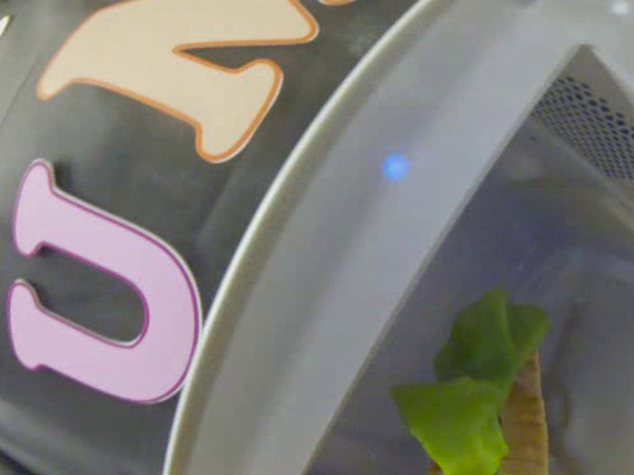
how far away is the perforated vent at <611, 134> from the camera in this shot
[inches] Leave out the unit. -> 4.3
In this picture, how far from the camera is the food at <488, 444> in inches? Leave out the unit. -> 3.4
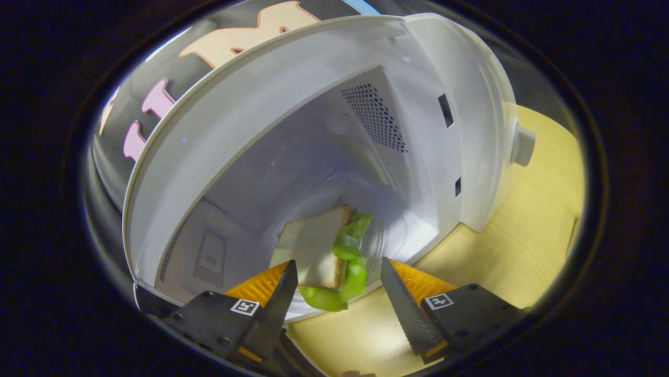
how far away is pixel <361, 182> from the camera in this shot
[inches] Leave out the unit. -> 10.9
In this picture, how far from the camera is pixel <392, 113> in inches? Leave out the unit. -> 3.5
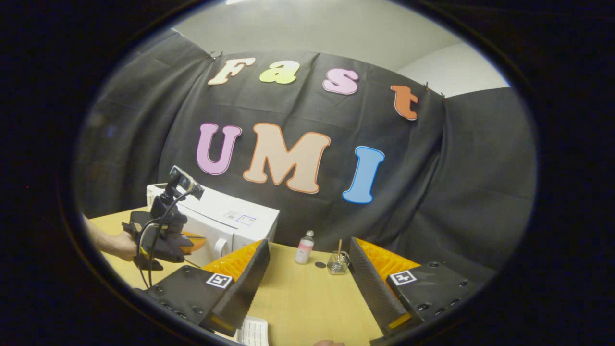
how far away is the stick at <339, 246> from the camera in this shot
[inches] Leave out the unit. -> 24.8
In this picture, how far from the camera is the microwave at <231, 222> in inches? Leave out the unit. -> 15.1
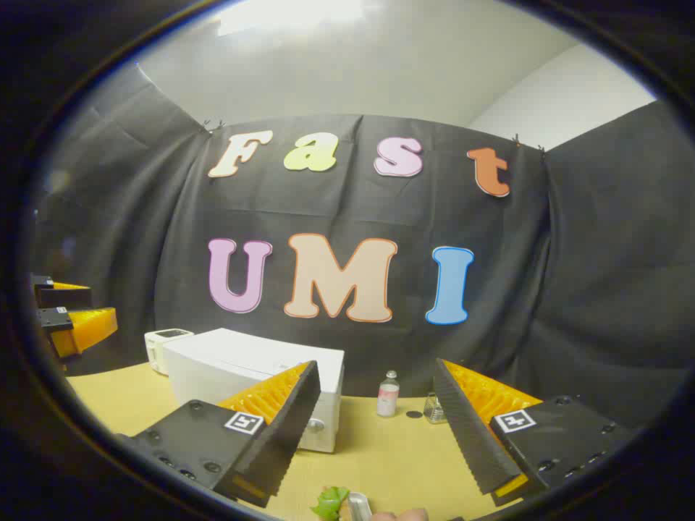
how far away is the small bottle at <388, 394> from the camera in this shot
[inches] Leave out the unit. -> 22.7
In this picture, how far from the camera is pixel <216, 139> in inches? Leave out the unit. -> 36.1
